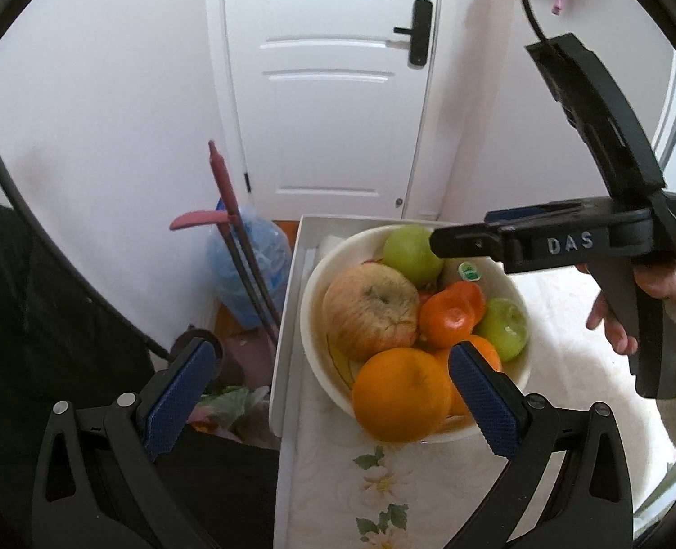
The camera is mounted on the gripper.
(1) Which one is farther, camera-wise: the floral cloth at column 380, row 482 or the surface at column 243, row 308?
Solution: the surface at column 243, row 308
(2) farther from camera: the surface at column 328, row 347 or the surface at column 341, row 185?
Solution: the surface at column 341, row 185
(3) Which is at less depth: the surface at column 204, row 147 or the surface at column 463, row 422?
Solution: the surface at column 463, row 422
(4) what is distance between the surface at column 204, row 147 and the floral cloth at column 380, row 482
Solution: roughly 1007 millimeters
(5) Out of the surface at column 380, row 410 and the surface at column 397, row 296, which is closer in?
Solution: the surface at column 380, row 410
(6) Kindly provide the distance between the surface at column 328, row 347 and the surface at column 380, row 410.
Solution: roughly 83 millimeters
